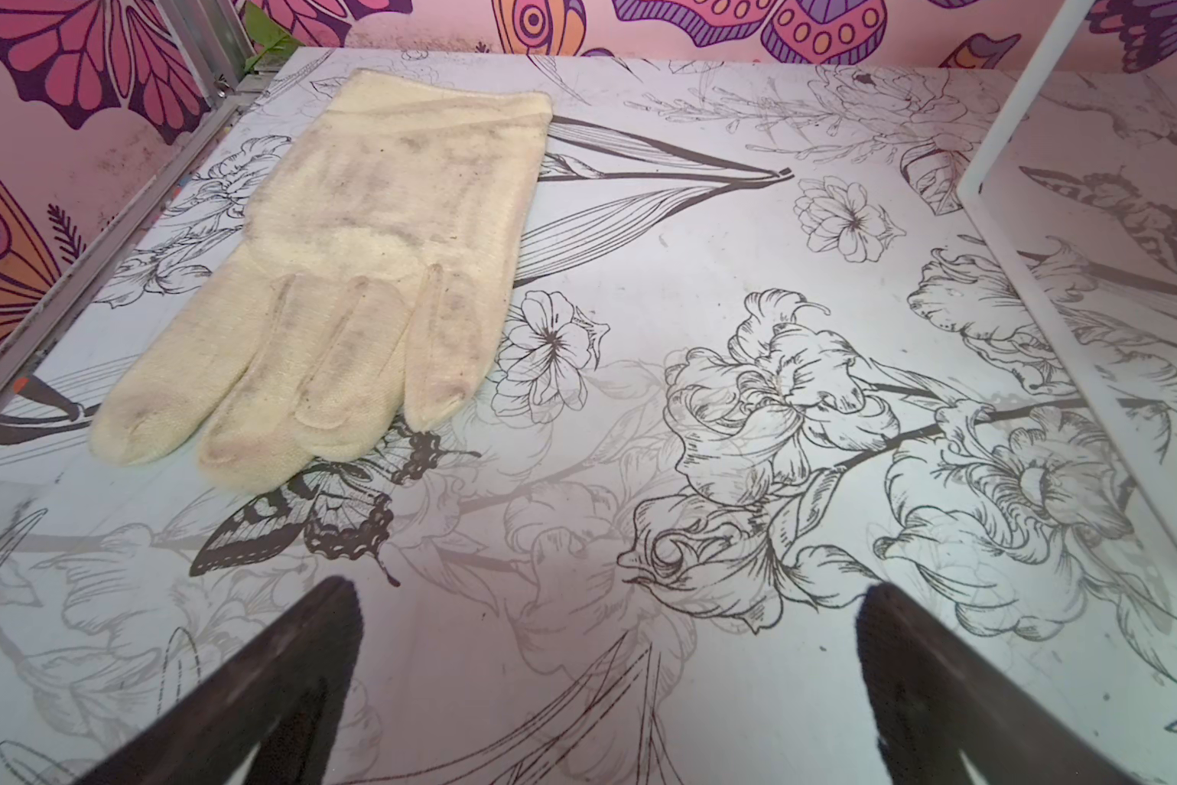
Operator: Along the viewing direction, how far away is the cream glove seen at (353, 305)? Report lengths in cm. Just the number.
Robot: 21.3
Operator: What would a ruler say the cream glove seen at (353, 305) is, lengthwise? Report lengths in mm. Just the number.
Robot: 245
